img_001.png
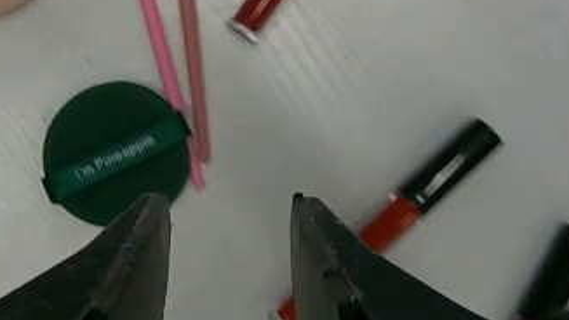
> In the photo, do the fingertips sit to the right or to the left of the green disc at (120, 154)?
right
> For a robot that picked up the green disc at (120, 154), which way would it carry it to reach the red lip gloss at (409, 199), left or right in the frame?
right
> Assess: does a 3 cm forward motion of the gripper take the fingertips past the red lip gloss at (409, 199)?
no
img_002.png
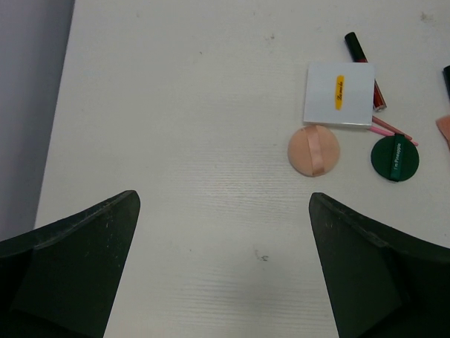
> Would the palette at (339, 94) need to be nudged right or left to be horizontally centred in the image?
left
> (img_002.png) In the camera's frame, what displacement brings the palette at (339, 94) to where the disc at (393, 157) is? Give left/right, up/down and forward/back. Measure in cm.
5.5 to the right, 7.3 down and 1.4 back
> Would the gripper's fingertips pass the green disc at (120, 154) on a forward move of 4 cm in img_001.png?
no
